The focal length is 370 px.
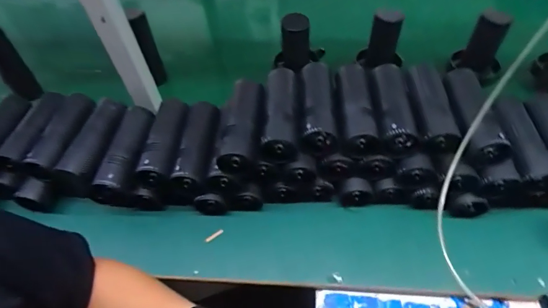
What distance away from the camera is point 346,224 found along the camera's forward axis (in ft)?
1.94

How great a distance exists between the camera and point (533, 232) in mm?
572

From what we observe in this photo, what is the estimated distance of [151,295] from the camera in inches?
15.84

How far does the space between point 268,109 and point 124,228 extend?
1.016 feet

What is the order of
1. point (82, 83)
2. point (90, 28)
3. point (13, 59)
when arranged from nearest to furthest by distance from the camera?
1. point (13, 59)
2. point (82, 83)
3. point (90, 28)

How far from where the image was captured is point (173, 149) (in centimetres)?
58.3

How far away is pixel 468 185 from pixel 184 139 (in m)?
0.44

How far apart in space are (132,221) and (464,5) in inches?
37.96

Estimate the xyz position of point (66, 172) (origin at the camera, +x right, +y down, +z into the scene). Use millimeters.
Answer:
(-326, 29, 581)

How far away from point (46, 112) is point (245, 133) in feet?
1.32

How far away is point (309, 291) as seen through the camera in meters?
0.54

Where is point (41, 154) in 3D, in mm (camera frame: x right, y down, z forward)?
(-378, 2, 603)

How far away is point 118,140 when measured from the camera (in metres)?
0.60

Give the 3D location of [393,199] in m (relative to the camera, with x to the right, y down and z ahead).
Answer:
(0.197, 0.075, 0.596)

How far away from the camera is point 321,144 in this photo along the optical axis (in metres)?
0.55

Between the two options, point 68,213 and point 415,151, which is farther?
point 68,213

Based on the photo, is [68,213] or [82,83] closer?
[68,213]

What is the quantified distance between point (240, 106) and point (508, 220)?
47.1 centimetres

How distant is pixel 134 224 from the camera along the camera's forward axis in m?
0.62

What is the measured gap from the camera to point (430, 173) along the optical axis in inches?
21.44

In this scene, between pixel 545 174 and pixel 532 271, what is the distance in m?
0.15

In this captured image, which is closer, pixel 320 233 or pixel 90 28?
pixel 320 233

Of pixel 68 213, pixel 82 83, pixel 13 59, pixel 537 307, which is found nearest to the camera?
pixel 537 307
